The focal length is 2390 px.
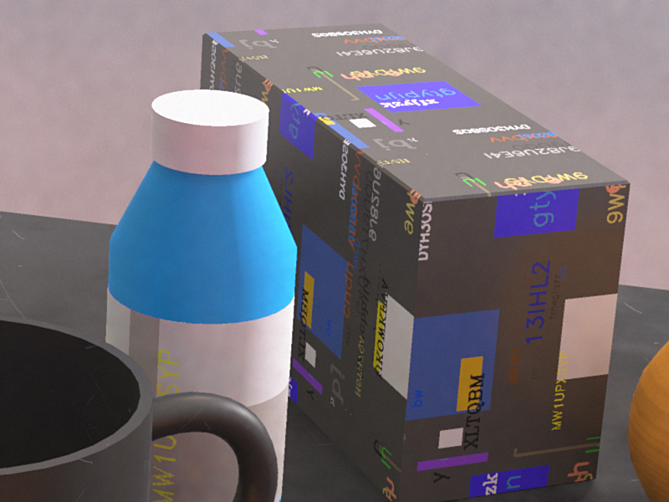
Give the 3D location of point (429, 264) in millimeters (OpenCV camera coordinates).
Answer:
(26, 4, 654)

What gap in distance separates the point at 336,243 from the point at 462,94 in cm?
7.2

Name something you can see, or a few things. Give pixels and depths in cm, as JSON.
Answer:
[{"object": "bottle", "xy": [206, 283], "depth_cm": 60.4}]

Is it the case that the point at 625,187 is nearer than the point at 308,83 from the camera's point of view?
Yes

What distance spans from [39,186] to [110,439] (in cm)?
53.1

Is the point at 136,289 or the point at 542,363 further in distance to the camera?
the point at 542,363

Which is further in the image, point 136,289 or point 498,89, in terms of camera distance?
point 498,89

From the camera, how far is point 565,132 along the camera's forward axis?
1.011 meters

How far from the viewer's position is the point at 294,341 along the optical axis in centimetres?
73.7

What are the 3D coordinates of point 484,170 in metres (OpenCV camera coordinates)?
(0.042, -0.023, 0.673)

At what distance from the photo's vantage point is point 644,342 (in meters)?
0.808

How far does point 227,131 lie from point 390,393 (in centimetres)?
11.2

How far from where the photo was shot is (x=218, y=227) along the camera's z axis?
0.605 meters

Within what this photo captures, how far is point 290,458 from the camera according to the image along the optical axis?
70.6cm

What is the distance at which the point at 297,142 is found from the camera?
28.41 inches

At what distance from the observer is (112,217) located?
1.057 metres

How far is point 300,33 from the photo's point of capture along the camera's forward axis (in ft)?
2.600

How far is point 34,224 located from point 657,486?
0.997ft
